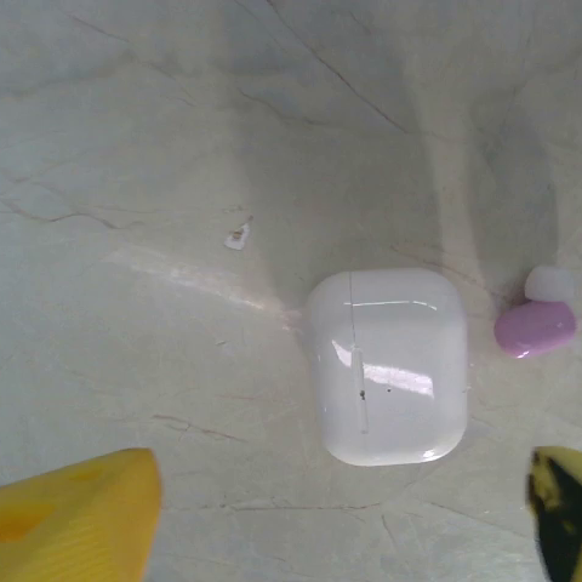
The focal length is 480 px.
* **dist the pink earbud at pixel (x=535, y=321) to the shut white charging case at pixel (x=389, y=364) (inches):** 1.6
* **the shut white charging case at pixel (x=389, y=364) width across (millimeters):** 43
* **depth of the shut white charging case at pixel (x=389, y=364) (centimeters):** 12.9
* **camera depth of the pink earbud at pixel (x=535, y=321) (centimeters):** 12.8
